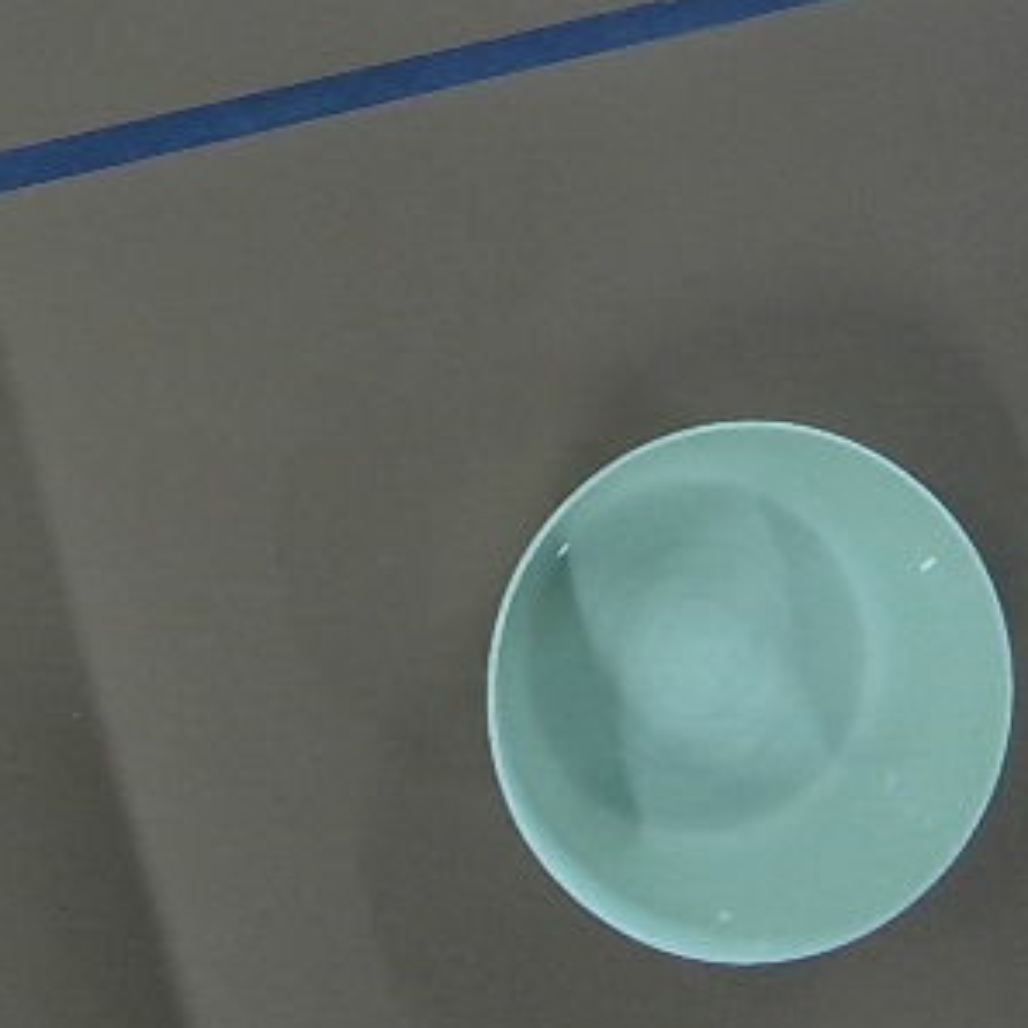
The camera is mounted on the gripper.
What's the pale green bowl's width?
0.118 meters.
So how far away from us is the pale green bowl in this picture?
0.400 meters.
